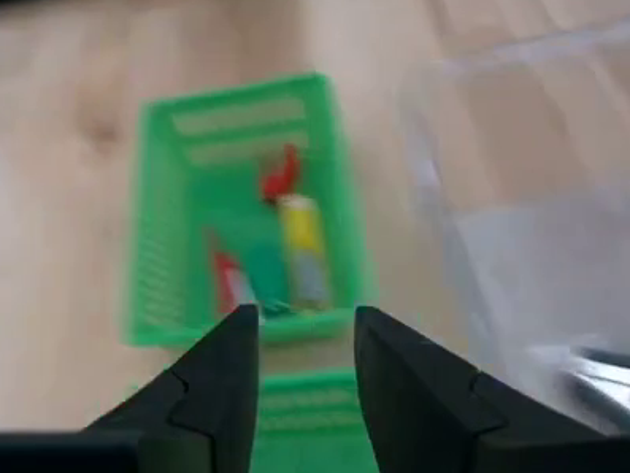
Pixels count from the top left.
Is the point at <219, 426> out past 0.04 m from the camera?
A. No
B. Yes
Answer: B. Yes
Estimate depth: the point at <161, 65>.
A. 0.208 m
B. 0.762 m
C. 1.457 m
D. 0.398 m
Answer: D. 0.398 m
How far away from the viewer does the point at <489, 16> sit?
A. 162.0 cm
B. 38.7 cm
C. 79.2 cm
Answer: B. 38.7 cm
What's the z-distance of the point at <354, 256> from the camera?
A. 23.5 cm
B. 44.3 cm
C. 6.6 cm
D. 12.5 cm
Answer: A. 23.5 cm
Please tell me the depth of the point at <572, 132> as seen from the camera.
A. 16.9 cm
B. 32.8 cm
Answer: B. 32.8 cm
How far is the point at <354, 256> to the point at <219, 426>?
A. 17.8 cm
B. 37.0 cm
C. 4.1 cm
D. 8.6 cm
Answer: A. 17.8 cm
